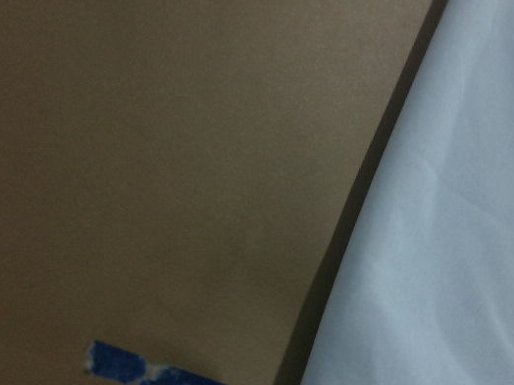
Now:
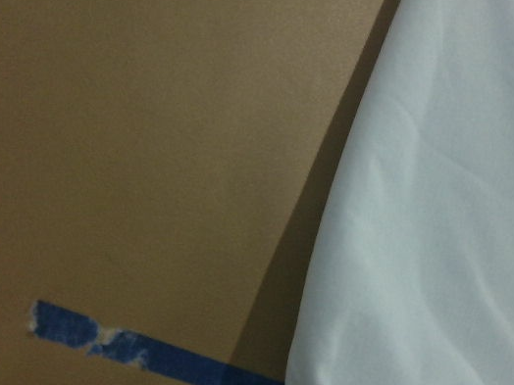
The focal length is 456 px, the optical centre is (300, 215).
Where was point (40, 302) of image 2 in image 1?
[97, 342]
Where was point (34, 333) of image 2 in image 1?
[91, 371]
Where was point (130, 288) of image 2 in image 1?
[176, 329]
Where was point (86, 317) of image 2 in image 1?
[136, 356]
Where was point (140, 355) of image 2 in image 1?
out of view
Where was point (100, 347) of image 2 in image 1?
[148, 382]
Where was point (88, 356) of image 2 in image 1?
out of view
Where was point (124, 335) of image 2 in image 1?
[169, 371]
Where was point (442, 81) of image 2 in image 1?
[461, 129]
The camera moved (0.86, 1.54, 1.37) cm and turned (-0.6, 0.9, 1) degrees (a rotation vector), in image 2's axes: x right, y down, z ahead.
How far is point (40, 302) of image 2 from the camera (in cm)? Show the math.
In image 1: (97, 342)
Lens distortion: small
Without the rotation = (97, 342) rotated by (0.6, -0.9, -1) degrees = (91, 341)
Parallax in x = 91 - 40 = 51 px
Pixels from centre = 91 - 300 = -209 px
Depth = (focal length * move right - pixels from centre * move ahead) / parallax = (456 * 0.86 - (-209) * 1.37) / 51 = (392.16 - (-286.33)) / 51 = 678.49 / 51 = 13.3 cm
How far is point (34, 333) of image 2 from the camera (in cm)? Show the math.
In image 1: (91, 371)
Lens distortion: small
Without the rotation = (91, 371) rotated by (0.6, -0.9, -1) degrees = (86, 370)
Parallax in x = 86 - 34 = 52 px
Pixels from centre = 86 - 300 = -214 px
Depth = (focal length * move right - pixels from centre * move ahead) / parallax = (456 * 0.86 - (-214) * 1.37) / 52 = (392.16 - (-293.18)) / 52 = 685.34 / 52 = 13.2 cm
